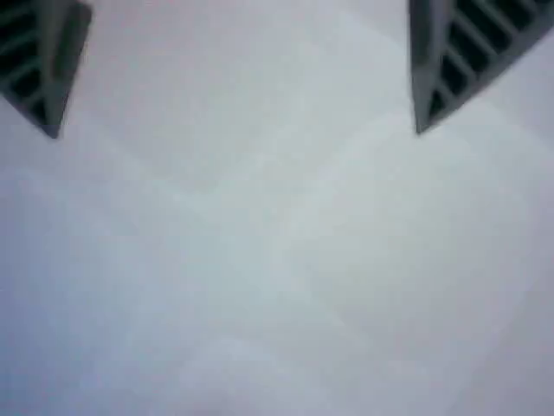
Judge whether the spot at [363, 224] lies more than 10cm away from the camera. Answer yes or no.
Answer: yes
What is the true 3D distance from the spot at [145, 383] to the spot at [217, 295]?
Answer: 6.2cm
I want to know how far the spot at [194, 375] is from the camera.
Answer: 21.7cm
